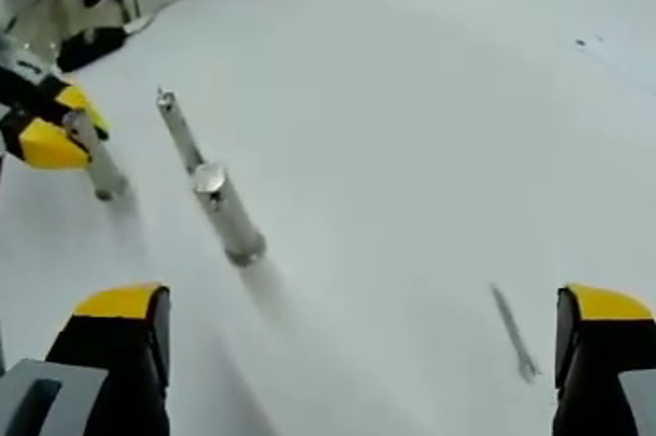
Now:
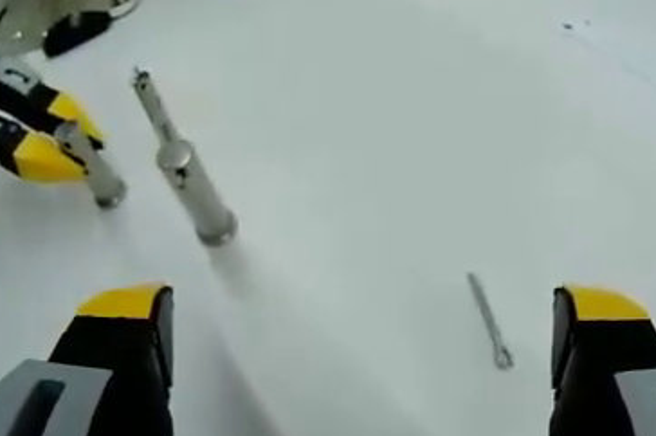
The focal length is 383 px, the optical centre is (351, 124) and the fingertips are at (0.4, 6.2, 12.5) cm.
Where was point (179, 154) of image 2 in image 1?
[212, 178]
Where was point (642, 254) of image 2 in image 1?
[648, 260]
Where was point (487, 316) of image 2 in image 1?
[511, 327]
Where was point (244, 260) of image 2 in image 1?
[272, 279]
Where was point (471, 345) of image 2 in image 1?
[488, 358]
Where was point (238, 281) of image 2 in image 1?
[267, 300]
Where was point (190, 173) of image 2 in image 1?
[223, 197]
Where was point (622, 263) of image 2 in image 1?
[630, 269]
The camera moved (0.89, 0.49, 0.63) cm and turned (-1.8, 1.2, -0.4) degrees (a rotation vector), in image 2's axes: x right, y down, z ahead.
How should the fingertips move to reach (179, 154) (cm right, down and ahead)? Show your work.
In image 1: (212, 178)
Lens distortion: too large to triangulate
Depth ≈ 16.1 cm
Right of the camera ≈ -7.8 cm
Down from the camera ≈ 1.4 cm
From the fingertips = (right, down, depth) − fingertips = (-7.8, 1.4, 16.1) − (0.4, 6.2, 12.5) = (-8.2, -4.8, 3.6) cm
Between the fingers? no
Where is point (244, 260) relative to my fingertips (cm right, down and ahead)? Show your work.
In image 1: (272, 279)
Lens distortion: too large to triangulate
Depth ≈ 19.1 cm
Right of the camera ≈ -5.8 cm
Down from the camera ≈ 7.3 cm
From the fingertips = (right, down, depth) − fingertips = (-5.8, 7.3, 19.1) − (0.4, 6.2, 12.5) = (-6.2, 1.1, 6.6) cm
Between the fingers? no
